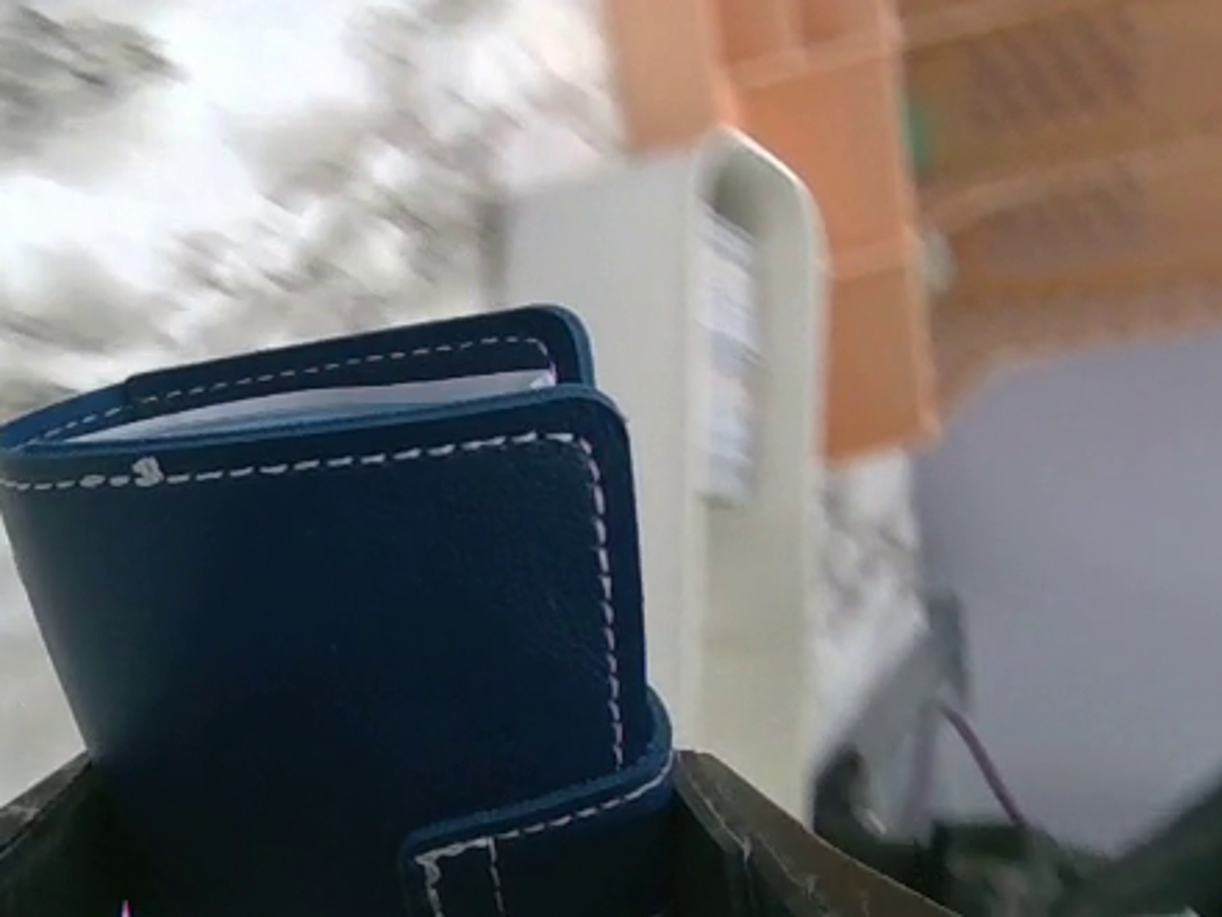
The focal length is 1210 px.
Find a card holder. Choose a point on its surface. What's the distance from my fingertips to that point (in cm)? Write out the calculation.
Where the fingertips would meet: pixel (400, 778), depth: about 14.9 cm
Card holder: pixel (320, 526), depth: about 11.2 cm
Ahead = object depth - fingertip depth = 11.2 - 14.9 = -3.7 cm
Right of the fingertips: about -0.6 cm
Down from the fingertips: about -2.8 cm
Total distance = sqrt(ahead^2 + right^2 + down^2) = sqrt((-3.7)^2 + (-0.6)^2 + (-2.8)^2) = 4.7 cm
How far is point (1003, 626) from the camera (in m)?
0.842
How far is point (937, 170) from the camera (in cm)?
69.0
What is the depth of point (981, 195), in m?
0.683
